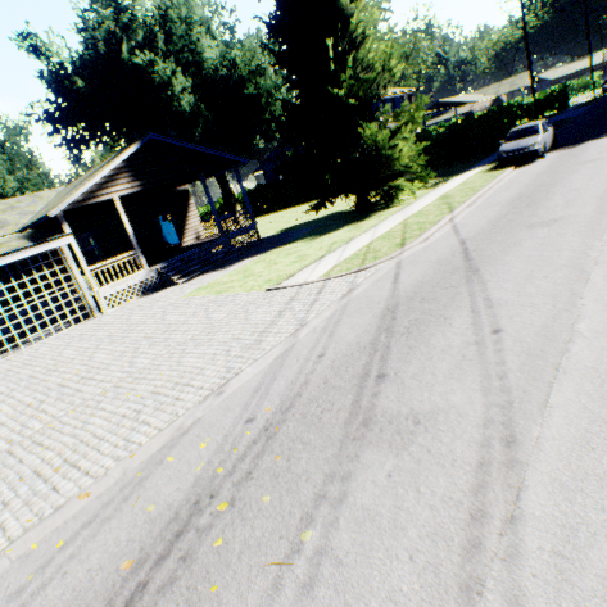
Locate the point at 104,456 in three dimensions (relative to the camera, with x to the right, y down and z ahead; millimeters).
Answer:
(-2926, 2244, 5927)

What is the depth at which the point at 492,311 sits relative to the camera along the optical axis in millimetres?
6593

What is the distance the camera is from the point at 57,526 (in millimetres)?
4750

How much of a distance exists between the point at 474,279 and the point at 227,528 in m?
6.38

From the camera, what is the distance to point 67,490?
17.7 ft

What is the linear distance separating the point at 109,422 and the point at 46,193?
22.9m

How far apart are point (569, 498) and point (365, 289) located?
6591 mm

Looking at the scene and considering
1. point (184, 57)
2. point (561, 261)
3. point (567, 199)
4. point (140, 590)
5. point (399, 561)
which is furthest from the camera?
point (184, 57)

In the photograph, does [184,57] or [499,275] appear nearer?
[499,275]

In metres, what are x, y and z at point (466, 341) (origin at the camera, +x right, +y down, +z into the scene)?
(2.31, 0.55, 5.94)

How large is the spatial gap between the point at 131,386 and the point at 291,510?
5506 mm

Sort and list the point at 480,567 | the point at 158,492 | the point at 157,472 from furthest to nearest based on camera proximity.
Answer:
1. the point at 157,472
2. the point at 158,492
3. the point at 480,567

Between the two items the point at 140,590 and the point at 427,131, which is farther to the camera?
the point at 427,131

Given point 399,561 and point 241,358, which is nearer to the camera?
point 399,561

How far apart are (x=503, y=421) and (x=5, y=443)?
8520mm

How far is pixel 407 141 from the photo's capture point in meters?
18.9

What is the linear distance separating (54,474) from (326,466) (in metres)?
4.21

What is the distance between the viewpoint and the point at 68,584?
153 inches

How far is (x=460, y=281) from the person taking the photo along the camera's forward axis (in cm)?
820

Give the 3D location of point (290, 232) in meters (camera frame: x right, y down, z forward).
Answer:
(-0.76, -4.02, 23.45)

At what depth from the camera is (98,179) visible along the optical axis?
16.7m

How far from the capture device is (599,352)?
15.8ft

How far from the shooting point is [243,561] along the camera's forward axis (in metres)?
3.55
